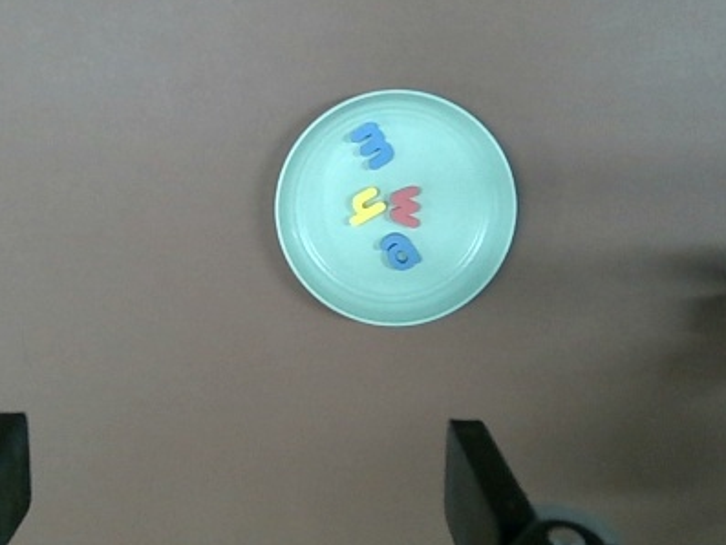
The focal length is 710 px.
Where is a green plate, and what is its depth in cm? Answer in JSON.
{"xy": [364, 271], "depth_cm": 62.1}
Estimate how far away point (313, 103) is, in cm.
61.1
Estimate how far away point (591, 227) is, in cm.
60.8
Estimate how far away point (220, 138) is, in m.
0.620
